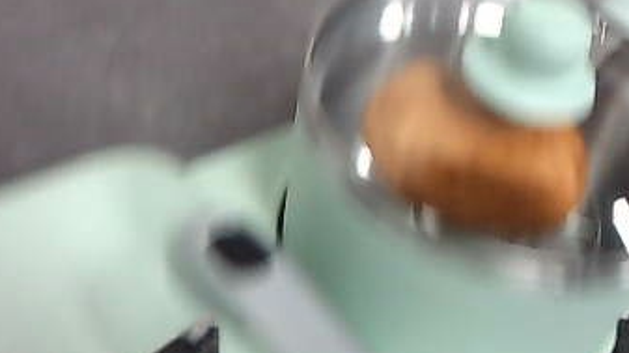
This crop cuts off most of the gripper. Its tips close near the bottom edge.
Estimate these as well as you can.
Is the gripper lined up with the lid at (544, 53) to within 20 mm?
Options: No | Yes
No
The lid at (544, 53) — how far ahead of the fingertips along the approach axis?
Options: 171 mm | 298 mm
171 mm
